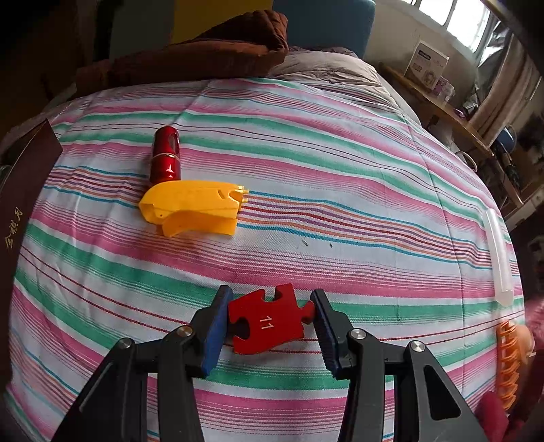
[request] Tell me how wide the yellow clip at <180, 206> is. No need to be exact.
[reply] 32 millimeters
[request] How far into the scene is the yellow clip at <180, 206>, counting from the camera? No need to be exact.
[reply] 116 millimeters
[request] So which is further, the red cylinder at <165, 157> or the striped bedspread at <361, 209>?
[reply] the striped bedspread
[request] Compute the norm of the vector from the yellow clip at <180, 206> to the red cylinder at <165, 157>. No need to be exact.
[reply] 53 millimeters
